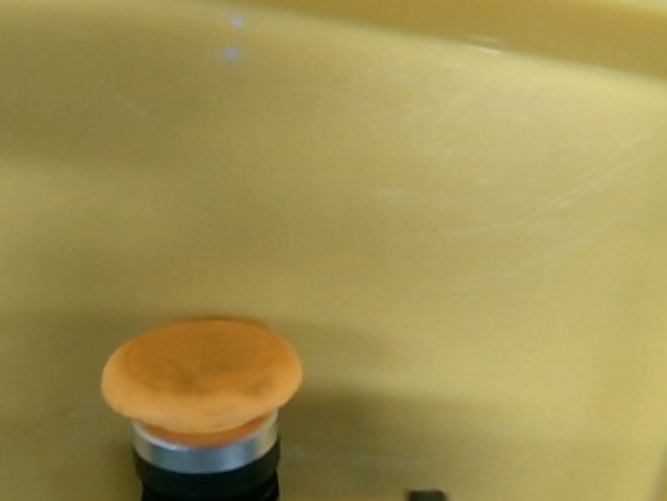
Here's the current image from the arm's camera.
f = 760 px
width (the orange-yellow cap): 37 millimetres
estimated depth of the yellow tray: 152 millimetres
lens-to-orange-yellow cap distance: 141 millimetres
